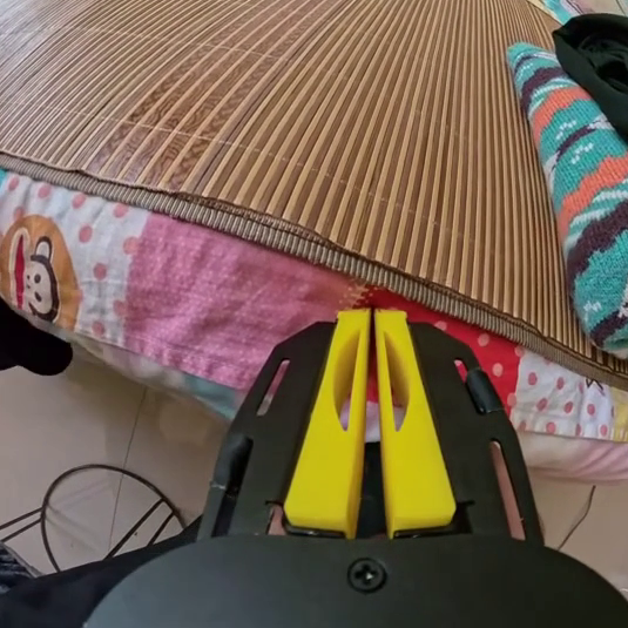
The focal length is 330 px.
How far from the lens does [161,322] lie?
0.641 ft

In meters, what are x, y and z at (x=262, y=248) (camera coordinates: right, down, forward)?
(-0.031, -0.039, 0.194)

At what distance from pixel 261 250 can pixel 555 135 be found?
1.020 feet

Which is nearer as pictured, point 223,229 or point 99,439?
point 223,229

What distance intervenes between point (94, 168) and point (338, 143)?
17.4 centimetres

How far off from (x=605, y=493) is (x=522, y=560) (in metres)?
1.581

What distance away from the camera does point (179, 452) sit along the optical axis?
839 mm

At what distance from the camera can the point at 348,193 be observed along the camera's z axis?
0.213 metres

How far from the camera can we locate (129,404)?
33.51 inches

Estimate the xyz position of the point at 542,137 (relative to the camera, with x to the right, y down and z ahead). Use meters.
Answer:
(0.237, -0.193, 0.268)

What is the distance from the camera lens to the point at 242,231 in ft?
0.625

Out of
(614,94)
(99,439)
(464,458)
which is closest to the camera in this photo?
(464,458)

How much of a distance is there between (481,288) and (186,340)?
201 millimetres

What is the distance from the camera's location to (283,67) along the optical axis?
0.810ft

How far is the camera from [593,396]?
8.96 inches

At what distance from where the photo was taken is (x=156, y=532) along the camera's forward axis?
74.0 centimetres

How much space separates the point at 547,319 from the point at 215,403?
267 mm

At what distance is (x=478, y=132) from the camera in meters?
0.273

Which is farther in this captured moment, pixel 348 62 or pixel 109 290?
pixel 348 62

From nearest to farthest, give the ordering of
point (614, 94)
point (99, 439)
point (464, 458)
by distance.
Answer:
point (464, 458)
point (614, 94)
point (99, 439)

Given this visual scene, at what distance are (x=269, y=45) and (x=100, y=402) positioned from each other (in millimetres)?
952

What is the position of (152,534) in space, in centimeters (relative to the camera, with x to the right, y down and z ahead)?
(-47.3, 59.7, 75.1)

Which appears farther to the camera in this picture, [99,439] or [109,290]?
[99,439]
